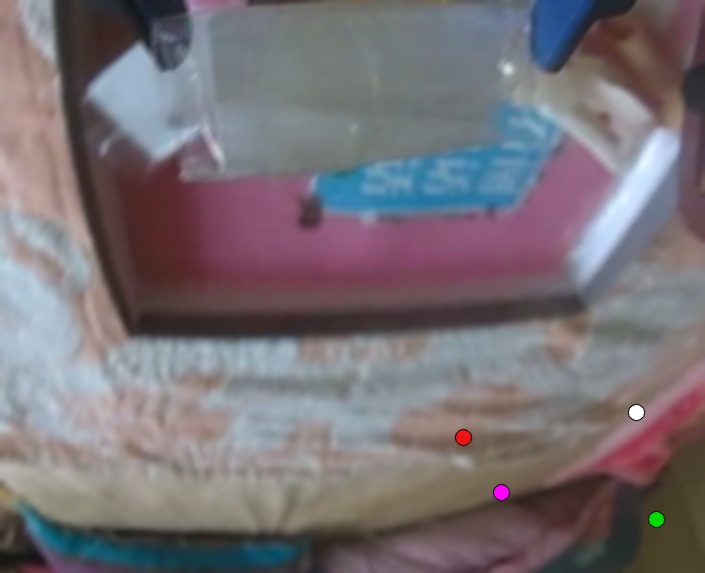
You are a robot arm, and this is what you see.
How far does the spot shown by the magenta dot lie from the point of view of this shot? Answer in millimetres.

The camera depth at the spot shown by the magenta dot is 1106mm.

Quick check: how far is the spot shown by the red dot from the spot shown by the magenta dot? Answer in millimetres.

The spot shown by the magenta dot lies at a distance from the spot shown by the red dot of about 656mm.

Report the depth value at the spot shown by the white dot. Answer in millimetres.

The range from the camera to the spot shown by the white dot is 793mm.

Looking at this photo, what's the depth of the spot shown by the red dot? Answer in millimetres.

In camera coordinates, the spot shown by the red dot has a depth of 580mm.

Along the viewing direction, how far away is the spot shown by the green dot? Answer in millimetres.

Along the camera's viewing axis, the spot shown by the green dot is 2171mm out.

